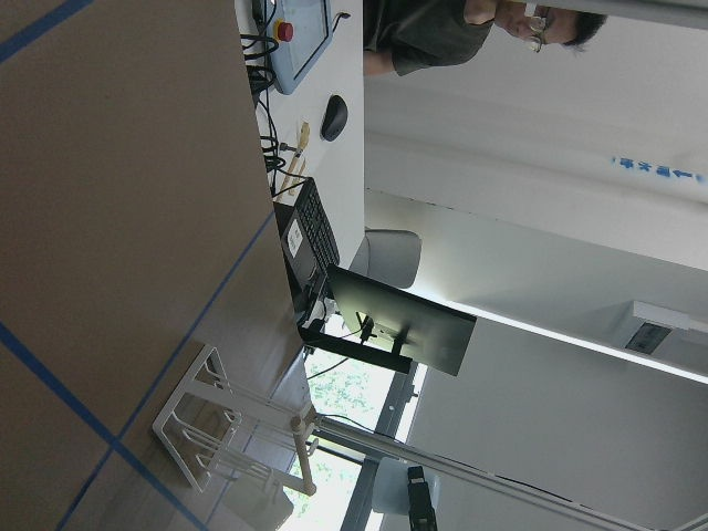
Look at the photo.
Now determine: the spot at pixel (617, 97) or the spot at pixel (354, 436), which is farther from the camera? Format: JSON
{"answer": "spot at pixel (617, 97)"}
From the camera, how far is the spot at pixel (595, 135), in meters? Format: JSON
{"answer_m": 2.60}
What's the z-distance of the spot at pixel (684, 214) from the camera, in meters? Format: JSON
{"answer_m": 2.29}
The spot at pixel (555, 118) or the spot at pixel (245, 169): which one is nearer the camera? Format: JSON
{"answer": "spot at pixel (245, 169)"}
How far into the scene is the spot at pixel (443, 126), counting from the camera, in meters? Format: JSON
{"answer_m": 2.50}
